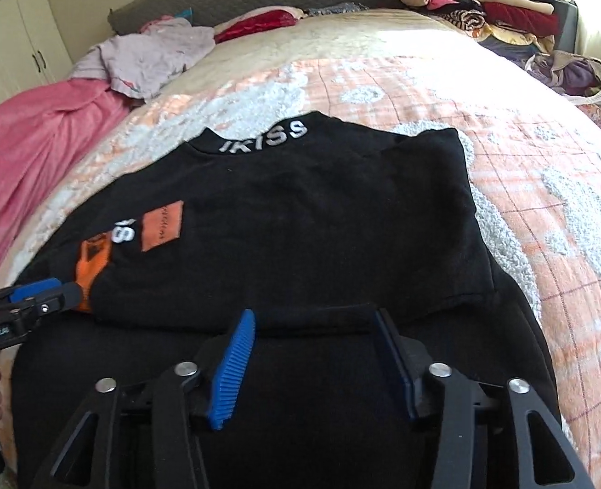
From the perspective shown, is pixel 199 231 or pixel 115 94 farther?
pixel 115 94

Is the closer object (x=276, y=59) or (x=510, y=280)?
(x=510, y=280)

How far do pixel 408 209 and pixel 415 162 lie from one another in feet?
0.17

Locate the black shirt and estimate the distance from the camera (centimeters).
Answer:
[314,219], 19.6 centimeters

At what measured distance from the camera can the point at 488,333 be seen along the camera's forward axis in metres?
0.11

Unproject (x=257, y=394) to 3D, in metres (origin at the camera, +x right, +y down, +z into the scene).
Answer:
(-0.022, 0.074, 0.125)

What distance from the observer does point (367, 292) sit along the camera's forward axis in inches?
5.98

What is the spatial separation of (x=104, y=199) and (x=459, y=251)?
36.3cm

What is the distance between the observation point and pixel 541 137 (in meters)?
0.22

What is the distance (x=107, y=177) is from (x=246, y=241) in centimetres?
34.2

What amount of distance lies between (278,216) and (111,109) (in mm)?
731

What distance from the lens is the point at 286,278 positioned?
0.17m

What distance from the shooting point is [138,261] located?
20.8 cm

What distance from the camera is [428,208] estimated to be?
174 mm

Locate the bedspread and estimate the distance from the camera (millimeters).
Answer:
[521,199], 173 millimeters

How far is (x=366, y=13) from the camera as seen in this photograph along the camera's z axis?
40.99 inches

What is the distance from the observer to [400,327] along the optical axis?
133mm

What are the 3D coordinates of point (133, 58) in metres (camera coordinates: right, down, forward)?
(-0.558, -0.609, 0.658)

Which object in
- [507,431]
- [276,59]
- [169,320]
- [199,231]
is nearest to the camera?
[507,431]
